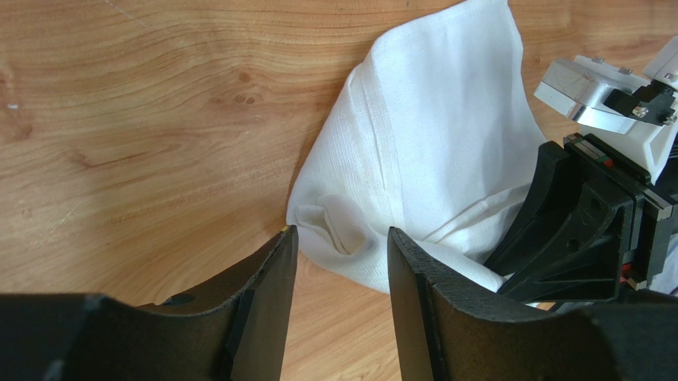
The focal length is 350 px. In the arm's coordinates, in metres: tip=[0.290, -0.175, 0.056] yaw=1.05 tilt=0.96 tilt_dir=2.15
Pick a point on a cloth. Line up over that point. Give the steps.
Cloth: at (420, 163)
Going straight down, the gripper lands at: (302, 226)
Offset right in the picture ≈ 0.093 m
Offset up in the picture ≈ 0.035 m
Picture right, in the arm's axes = (cos(yaw), sin(yaw)) = (cos(1.05), sin(1.05)) = (0.498, 0.867)
Picture up, in the arm's axes = (-sin(yaw), cos(yaw)) = (-0.867, 0.498)
Move = offset right × picture right + offset up × picture up = 0.093 × (0.498, 0.867) + 0.035 × (-0.867, 0.498) = (0.016, 0.098) m
Goal = tip + move = (0.290, -0.175) + (0.016, 0.098) = (0.306, -0.077) m
Length of the move = √(0.016² + 0.098²) = 0.099 m
Lined up before the move (within 0.02 m)? 0.099 ≥ 0.02, so no
